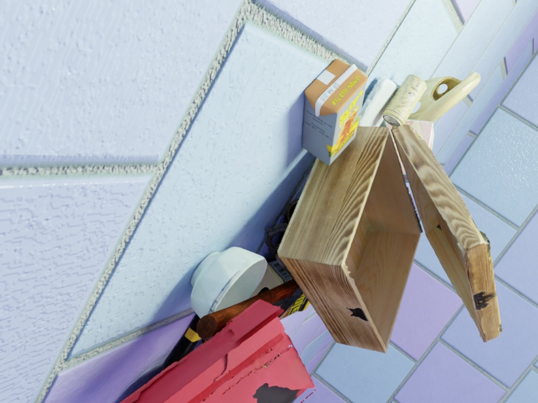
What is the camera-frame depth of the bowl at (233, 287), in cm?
78.3
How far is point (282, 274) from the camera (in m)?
1.01
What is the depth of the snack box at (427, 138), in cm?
104.4
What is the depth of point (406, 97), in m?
0.95
